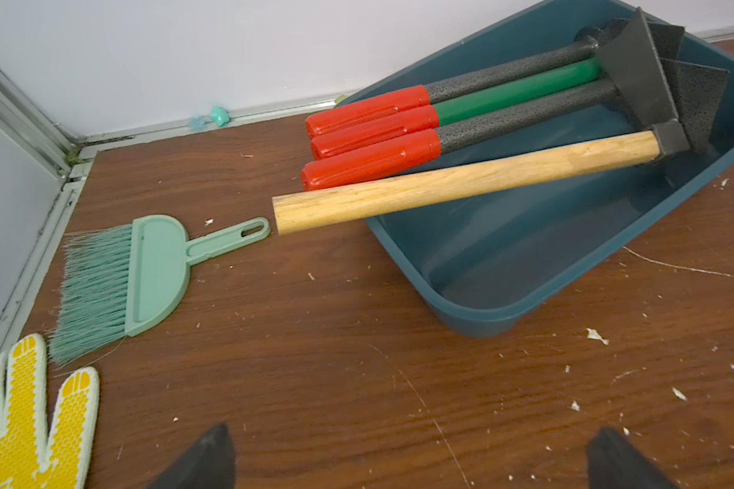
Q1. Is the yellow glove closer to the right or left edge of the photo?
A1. left

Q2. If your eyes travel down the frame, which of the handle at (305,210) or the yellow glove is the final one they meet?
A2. the yellow glove

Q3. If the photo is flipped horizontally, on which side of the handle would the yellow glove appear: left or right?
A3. right

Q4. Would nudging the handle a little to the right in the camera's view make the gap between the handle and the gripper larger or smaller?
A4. smaller

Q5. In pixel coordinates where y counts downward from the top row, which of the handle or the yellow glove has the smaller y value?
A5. the handle

